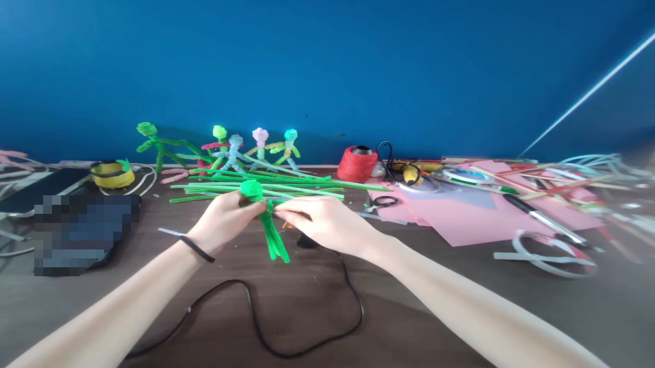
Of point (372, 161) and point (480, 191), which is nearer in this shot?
point (372, 161)

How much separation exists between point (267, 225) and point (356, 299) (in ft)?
0.500

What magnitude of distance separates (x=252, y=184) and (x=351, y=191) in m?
0.238

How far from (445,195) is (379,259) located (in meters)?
0.327

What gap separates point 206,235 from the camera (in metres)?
0.199

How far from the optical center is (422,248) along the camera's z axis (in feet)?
1.221

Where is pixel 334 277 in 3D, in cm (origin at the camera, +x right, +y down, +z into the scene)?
(0.7, 15.7, 29.2)

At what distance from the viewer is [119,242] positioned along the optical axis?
0.869ft

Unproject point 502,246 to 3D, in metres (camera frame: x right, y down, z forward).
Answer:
(0.261, 0.127, 0.402)

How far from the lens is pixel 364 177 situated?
1.570 feet

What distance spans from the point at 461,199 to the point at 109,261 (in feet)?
1.959

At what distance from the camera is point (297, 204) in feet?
0.793

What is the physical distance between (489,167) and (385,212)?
1.095 feet

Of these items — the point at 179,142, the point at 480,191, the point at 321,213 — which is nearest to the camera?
the point at 321,213

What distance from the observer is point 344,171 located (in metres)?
0.473

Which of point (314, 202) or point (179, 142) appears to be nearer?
point (314, 202)

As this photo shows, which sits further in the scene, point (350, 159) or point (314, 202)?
point (350, 159)

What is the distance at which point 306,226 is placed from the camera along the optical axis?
0.236 meters

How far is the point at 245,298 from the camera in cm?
24.4

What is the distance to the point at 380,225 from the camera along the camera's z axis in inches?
15.52

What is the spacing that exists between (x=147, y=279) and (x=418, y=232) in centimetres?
37.1

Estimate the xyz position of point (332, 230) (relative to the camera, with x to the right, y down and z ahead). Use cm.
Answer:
(0.3, 6.1, 22.5)

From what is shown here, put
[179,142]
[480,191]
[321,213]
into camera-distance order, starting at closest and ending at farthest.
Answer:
[321,213] < [179,142] < [480,191]
